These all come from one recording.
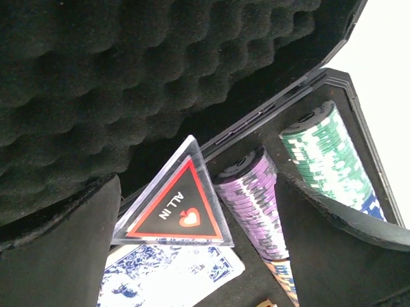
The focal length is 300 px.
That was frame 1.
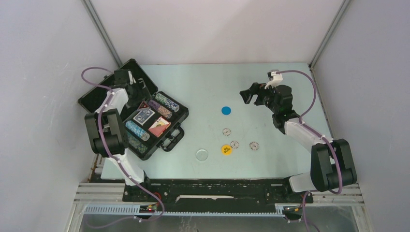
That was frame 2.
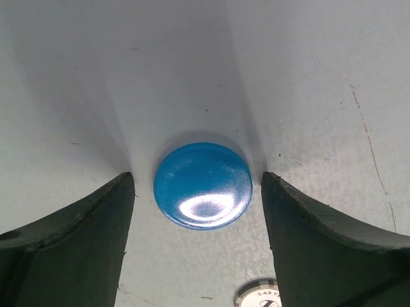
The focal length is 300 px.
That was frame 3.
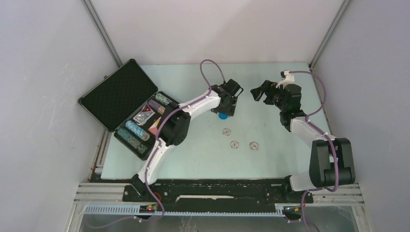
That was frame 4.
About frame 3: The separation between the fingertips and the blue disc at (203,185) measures 0.007 metres.
